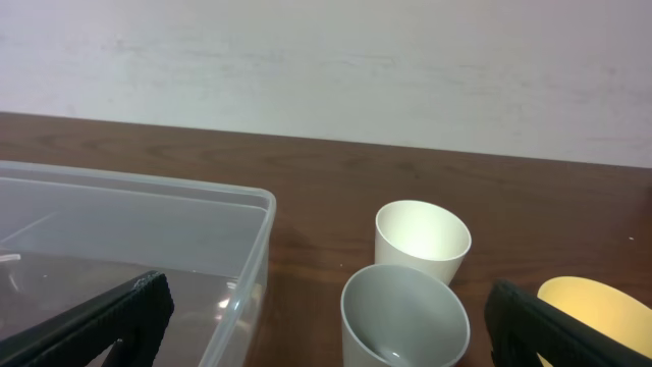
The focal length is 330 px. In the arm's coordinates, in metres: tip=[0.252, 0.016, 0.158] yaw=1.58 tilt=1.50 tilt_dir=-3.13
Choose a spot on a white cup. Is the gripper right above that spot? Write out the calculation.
White cup: pixel (423, 240)
Spot straight below the gripper: below the image
Gap right in the image ≈ 0.092 m
Gap up in the image ≈ 0.175 m
Image right, in the arm's axes = (cos(yaw), sin(yaw)) = (cos(1.58), sin(1.58)) = (-0.009, 1.000)
Image up, in the arm's axes = (-sin(yaw), cos(yaw)) = (-1.000, -0.009)
Move = gap right · image right + gap up · image up = 0.092 · (-0.009, 1.000) + 0.175 · (-1.000, -0.009) = (-0.176, 0.090) m
Target = tip + move = (0.252, 0.016) + (-0.176, 0.090) = (0.076, 0.106) m
Length of the move = √((-0.176)² + 0.090²) = 0.198 m
Lined up (within 0.02 m)? 0.198 ≥ 0.02, so no
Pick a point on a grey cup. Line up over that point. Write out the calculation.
Grey cup: pixel (406, 316)
Spot straight below the gripper: below the image
Gap right in the image ≈ 0.061 m
Gap up in the image ≈ 0.097 m
Image right, in the arm's axes = (cos(yaw), sin(yaw)) = (cos(1.58), sin(1.58)) = (-0.009, 1.000)
Image up, in the arm's axes = (-sin(yaw), cos(yaw)) = (-1.000, -0.009)
Move = gap right · image right + gap up · image up = 0.061 · (-0.009, 1.000) + 0.097 · (-1.000, -0.009) = (-0.098, 0.060) m
Target = tip + move = (0.252, 0.016) + (-0.098, 0.060) = (0.154, 0.076) m
Length of the move = √((-0.098)² + 0.060²) = 0.115 m
Lined up to begin with (within 0.02 m)? 0.115 ≥ 0.02, so no
